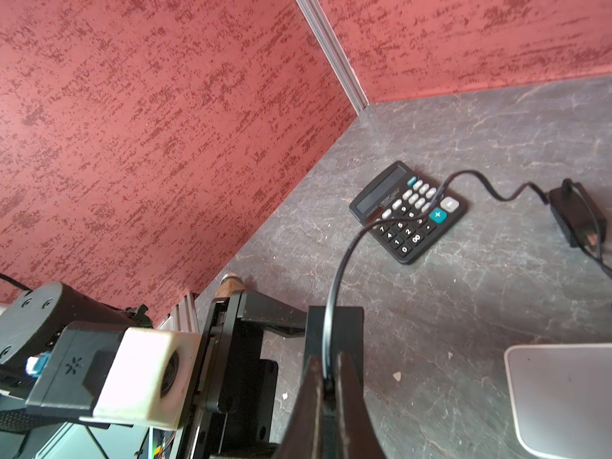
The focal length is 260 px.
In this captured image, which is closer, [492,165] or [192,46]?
[492,165]

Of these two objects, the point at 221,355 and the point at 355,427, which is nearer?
the point at 355,427

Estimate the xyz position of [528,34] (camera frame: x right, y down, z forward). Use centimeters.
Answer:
(35.3, -29.0, 37.6)

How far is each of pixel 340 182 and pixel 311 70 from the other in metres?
0.350

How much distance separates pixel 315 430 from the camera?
64 millimetres

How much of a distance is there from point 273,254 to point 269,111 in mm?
370

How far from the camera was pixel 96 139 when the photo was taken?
0.565 m

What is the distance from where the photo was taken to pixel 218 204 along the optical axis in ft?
2.327

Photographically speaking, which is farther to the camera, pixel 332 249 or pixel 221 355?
pixel 332 249

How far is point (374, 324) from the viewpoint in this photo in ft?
1.084

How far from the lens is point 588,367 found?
172mm

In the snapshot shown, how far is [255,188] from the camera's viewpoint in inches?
29.15

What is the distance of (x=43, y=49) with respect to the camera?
19.51 inches

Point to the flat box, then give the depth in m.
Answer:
(605, 393), 0.160 m

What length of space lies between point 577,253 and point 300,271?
1.244 ft

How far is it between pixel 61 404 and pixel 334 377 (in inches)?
3.95

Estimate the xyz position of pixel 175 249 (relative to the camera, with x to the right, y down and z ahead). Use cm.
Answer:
(-33.4, 4.7, 69.3)

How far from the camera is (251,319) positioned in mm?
181
